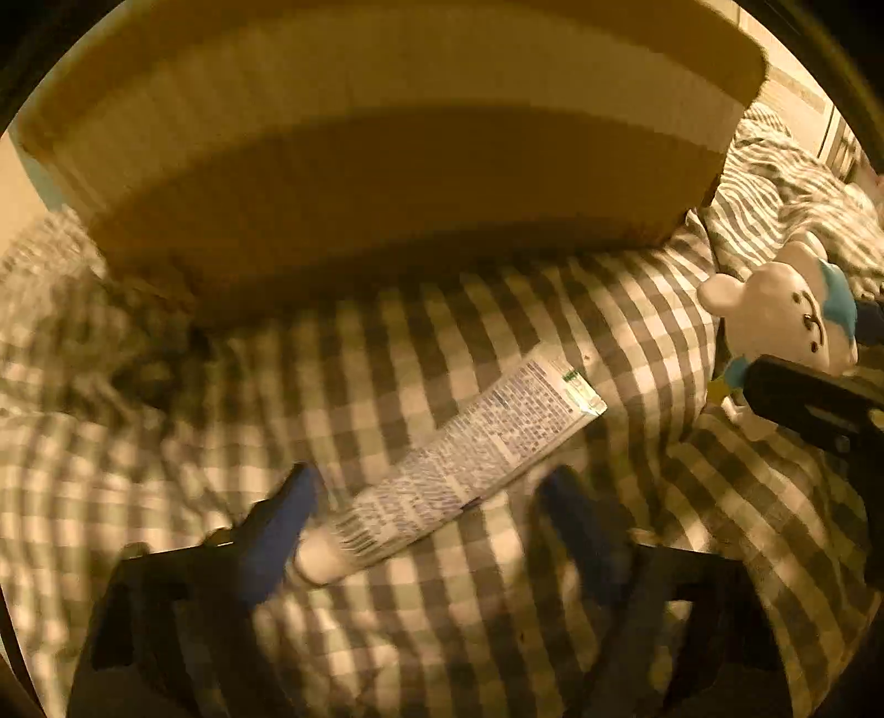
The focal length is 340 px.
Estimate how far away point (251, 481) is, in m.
0.112
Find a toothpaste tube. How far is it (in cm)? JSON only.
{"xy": [541, 402], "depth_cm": 10.3}
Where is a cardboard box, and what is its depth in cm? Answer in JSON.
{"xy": [256, 158], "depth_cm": 5.7}
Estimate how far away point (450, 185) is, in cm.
7.9
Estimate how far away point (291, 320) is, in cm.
12.8
